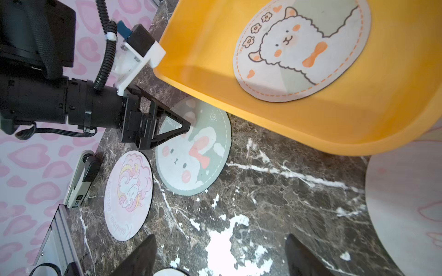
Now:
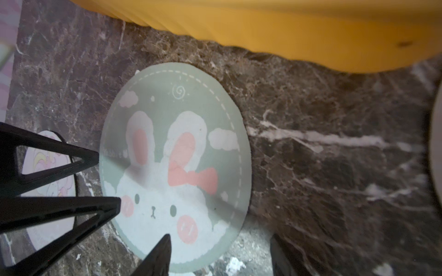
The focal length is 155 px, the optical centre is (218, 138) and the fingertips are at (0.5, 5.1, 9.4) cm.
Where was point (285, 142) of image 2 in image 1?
[294, 179]
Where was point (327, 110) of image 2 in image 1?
[317, 165]
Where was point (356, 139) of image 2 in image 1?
[331, 182]
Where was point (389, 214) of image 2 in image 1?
[348, 224]
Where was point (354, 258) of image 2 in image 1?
[330, 249]
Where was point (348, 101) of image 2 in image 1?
[328, 162]
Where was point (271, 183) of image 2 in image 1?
[285, 201]
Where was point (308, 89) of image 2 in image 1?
[307, 152]
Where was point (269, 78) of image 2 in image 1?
[287, 143]
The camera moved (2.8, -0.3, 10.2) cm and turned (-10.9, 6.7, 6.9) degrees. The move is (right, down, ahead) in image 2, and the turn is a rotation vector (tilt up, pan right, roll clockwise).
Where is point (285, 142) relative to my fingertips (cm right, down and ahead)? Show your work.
Match in image 1: (294, 179)
Lens distortion: small
With the camera's turn undone = (294, 179) rotated by (10.9, -6.7, -6.9) degrees = (273, 140)
Shift in x = 273 - 285 = -12 px
Pixels from centre = 273 - 218 = 55 px
Depth = (focal length * move right - pixels from centre * move ahead) / shift = (155 * 2.8 - 55 * 10.2) / (-12) = (434 - 561) / (-12) = -127 / (-12) = 10.6 cm
Right of the camera = (x - centre x) * depth / focal length = (285 - 218) * 10.6 / 155 = 4.6 cm
Down from the camera = (y - centre y) * depth / focal length = (142 - 138) * 10.6 / 155 = 0.3 cm
From the fingertips = (right, down, depth) - fingertips = (4.6, 0.3, 10.6) - (0.5, 5.1, 9.4) = (4.1, -4.8, 1.2) cm
Is that point where the fingertips would close? no
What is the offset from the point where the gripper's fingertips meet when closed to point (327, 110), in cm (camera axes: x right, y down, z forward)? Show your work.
Match in image 1: (317, 165)
Lens distortion: small
With the camera's turn undone = (317, 165) rotated by (10.9, -6.7, -6.9) degrees = (293, 124)
Shift in x = 293 - 327 = -34 px
Pixels from centre = 293 - 218 = 75 px
Depth = (focal length * move right - pixels from centre * move ahead) / shift = (155 * 2.8 - 75 * 10.2) / (-34) = (434 - 765) / (-34) = -331 / (-34) = 9.7 cm
Right of the camera ≈ 6.9 cm
Down from the camera ≈ -1.6 cm
From the fingertips = (right, down, depth) - fingertips = (6.9, -1.6, 9.7) - (0.5, 5.1, 9.4) = (6.4, -6.7, 0.3) cm
Is that point where the fingertips would close? no
